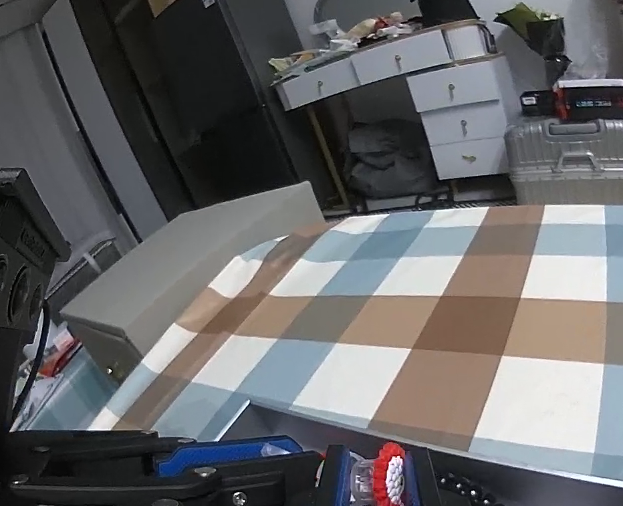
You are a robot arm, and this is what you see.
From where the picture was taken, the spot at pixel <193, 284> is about 50 cm away.
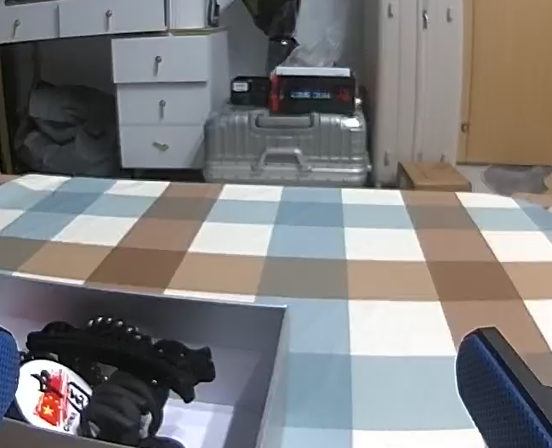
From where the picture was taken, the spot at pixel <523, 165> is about 218 cm away.
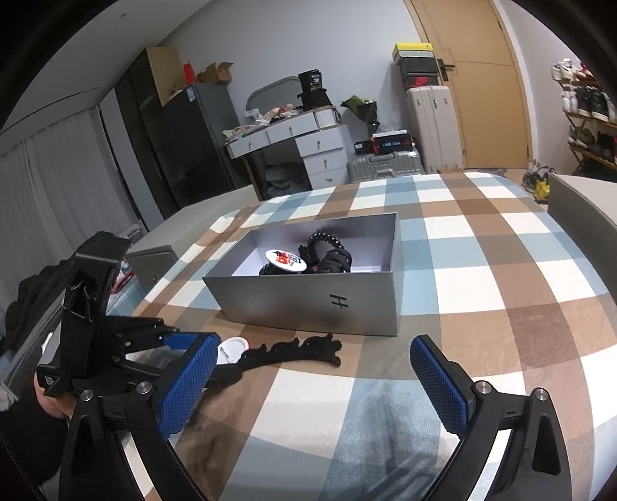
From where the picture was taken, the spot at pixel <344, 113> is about 170 cm away.
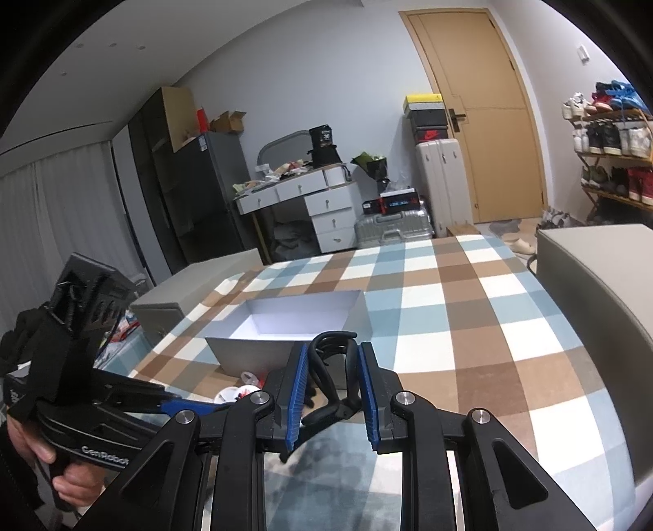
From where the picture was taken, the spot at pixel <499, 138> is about 154 cm away.
